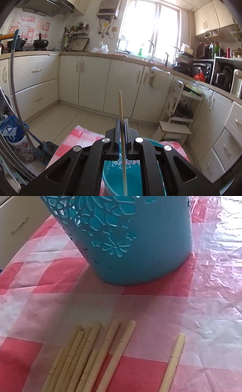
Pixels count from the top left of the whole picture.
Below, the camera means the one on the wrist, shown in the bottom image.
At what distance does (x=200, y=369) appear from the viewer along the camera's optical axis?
0.12 metres

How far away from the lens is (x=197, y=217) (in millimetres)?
240

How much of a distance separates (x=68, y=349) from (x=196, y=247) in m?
0.14

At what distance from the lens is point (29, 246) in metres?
0.34

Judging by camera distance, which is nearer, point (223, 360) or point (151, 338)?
point (223, 360)

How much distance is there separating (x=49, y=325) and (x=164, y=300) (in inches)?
4.11

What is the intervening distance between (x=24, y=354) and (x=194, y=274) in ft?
0.53

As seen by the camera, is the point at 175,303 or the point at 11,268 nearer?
the point at 175,303

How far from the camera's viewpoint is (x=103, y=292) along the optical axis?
20.4cm

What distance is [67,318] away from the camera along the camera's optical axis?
19.9 centimetres

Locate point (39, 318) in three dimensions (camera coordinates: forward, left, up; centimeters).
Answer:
(21.3, 8.0, -2.0)

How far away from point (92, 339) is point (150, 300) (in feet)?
0.17

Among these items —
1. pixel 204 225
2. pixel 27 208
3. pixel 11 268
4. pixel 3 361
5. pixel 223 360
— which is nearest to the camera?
pixel 223 360

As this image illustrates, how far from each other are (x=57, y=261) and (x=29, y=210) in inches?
46.47

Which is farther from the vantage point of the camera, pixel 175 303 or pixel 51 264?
pixel 51 264

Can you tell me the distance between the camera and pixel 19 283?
27.5 centimetres

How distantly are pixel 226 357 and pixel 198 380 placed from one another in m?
0.02

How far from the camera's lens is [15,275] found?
0.960 feet

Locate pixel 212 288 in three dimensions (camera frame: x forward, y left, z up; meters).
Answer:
(0.165, -0.068, 0.006)

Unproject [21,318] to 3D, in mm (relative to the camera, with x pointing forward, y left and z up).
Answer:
(225, 105, -21)

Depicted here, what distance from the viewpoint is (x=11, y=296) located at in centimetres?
26.3

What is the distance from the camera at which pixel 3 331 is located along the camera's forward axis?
0.22m

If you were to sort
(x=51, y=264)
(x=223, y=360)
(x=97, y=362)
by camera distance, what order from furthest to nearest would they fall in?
(x=51, y=264) → (x=97, y=362) → (x=223, y=360)
